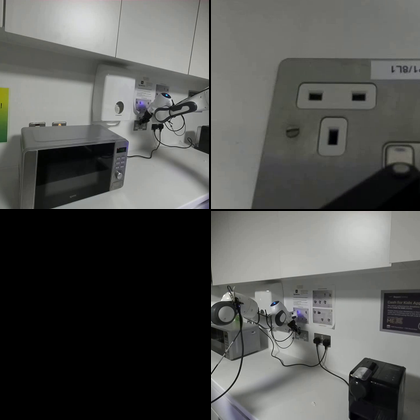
From this vantage point, how far off is the double-socket plate located at 414,110? A rough figure will do.

Depth: 18 centimeters.

how far away is the point at 287,34 from the double-socket plate located at 414,110
A rough figure will do.

Best guess: 9 centimeters.

Can you tell how far the point at 418,38 is from the camera? A rough figure will do.

The camera is 20 centimeters from the point at 418,38.

depth from camera for the point at 287,34
A rough figure will do.

Somewhere near 22 centimeters.

Distance of the point at 301,20 from the lens? A rough figure will do.

It's about 22 centimeters away.

